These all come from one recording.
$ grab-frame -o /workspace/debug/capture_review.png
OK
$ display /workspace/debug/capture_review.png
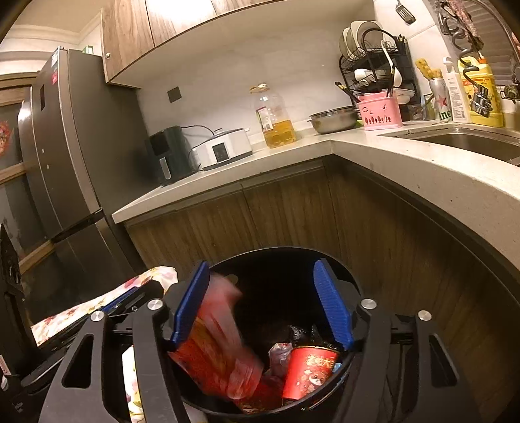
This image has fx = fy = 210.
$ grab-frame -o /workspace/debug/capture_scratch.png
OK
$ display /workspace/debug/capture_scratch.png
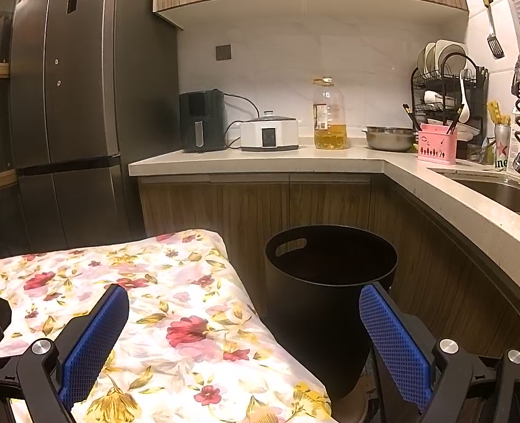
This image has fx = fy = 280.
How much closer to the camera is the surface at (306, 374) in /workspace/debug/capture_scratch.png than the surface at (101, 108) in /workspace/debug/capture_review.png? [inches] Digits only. 17.5
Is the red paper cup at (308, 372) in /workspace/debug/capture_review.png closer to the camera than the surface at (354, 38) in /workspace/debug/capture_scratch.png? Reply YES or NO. YES
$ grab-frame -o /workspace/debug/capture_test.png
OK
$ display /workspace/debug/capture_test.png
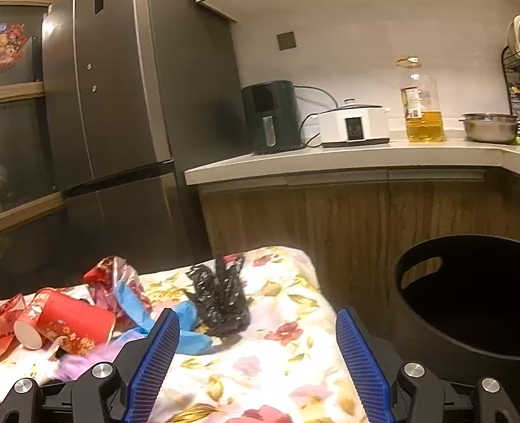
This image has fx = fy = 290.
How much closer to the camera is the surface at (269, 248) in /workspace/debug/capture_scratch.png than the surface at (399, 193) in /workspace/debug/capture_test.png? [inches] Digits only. 9.0
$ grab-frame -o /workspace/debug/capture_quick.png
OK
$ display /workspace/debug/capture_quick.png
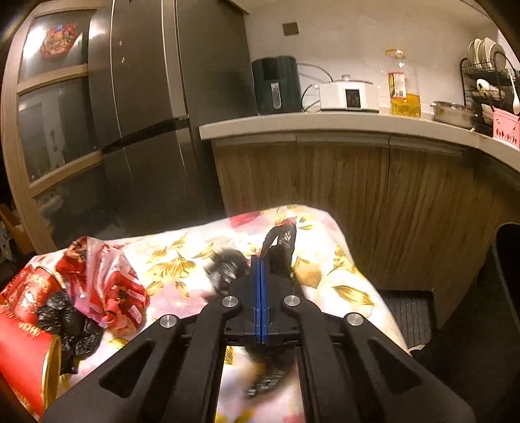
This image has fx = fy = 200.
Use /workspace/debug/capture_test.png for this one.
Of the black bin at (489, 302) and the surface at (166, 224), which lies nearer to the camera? black bin at (489, 302)
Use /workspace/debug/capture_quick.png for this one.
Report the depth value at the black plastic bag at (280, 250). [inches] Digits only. 5.2
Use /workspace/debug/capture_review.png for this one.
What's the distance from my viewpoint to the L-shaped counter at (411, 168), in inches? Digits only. 7.8
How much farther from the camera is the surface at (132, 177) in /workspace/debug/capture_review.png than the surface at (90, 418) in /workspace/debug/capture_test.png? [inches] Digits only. 36.7
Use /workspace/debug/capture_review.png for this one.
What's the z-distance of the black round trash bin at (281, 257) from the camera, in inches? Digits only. 10.8
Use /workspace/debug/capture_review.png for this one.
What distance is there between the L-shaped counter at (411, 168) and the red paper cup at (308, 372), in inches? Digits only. 11.4
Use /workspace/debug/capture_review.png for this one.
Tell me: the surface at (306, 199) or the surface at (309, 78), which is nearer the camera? surface at (306, 199)
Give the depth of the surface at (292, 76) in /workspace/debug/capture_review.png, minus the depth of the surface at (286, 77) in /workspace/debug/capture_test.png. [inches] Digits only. -9.8
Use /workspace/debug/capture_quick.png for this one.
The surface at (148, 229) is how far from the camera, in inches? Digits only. 36.1
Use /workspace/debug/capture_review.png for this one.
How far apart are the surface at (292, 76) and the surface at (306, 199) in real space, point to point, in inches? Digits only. 31.8
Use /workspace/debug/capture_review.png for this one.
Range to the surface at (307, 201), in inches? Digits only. 28.1
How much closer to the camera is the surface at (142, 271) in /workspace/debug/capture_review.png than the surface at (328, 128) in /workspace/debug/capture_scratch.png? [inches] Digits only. 12.2
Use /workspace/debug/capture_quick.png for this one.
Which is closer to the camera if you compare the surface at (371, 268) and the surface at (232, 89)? surface at (371, 268)
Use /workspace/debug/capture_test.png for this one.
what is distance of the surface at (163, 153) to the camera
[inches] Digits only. 33.7
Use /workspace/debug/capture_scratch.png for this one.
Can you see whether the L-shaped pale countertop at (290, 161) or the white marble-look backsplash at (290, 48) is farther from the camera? white marble-look backsplash
